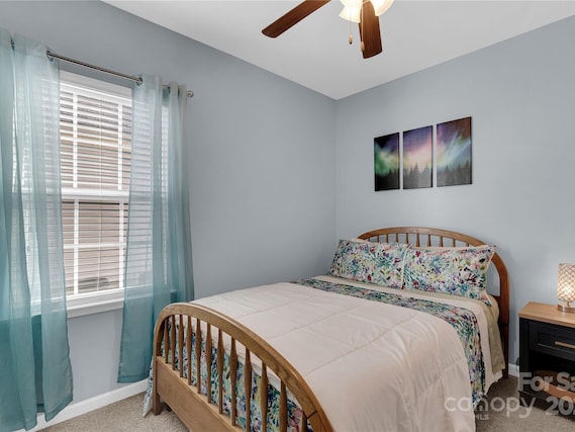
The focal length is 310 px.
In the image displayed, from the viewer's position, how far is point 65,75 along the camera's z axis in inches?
76.5

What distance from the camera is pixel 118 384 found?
2.19m

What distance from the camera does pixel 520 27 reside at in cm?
226

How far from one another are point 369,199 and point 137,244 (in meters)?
2.30

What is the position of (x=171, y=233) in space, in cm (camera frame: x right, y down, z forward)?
(-83, 12, 228)

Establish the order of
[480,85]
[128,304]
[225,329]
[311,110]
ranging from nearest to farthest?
[225,329]
[128,304]
[480,85]
[311,110]

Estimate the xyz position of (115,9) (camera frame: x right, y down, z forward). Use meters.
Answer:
(-1.16, -1.39, 2.17)

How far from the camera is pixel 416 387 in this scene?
135 centimetres

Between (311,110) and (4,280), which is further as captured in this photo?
(311,110)

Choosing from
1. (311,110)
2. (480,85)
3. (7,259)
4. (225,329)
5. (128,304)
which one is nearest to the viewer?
(225,329)

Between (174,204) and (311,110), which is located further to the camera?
(311,110)

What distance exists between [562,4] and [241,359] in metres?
2.93

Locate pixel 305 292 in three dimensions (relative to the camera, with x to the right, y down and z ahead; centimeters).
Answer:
(14, 57, 234)

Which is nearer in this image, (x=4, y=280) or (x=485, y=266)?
(x=4, y=280)

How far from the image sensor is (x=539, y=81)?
7.43 ft

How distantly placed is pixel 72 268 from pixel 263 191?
1616 mm

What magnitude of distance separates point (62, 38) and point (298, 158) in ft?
6.87

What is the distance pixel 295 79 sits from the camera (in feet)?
10.6

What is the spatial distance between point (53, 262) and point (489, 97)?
330cm

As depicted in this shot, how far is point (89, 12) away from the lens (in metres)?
2.06

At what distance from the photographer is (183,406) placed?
1.67 metres

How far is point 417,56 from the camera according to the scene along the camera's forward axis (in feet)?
8.75

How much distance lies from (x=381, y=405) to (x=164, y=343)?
1322 mm
